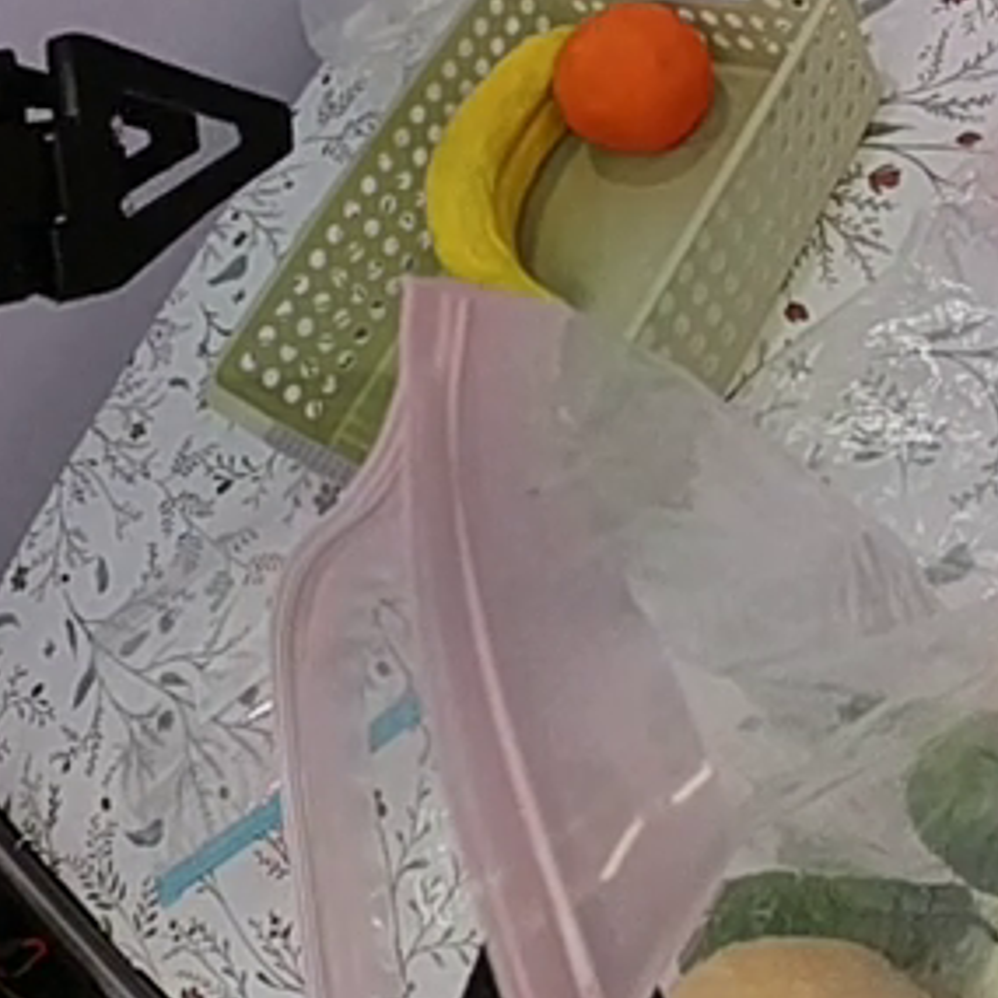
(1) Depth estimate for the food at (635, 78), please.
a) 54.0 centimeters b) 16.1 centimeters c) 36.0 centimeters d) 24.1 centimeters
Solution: a)
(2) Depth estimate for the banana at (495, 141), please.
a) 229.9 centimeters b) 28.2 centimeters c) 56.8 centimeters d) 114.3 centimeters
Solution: c)
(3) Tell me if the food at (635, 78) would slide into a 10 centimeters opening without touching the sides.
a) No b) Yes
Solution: b)
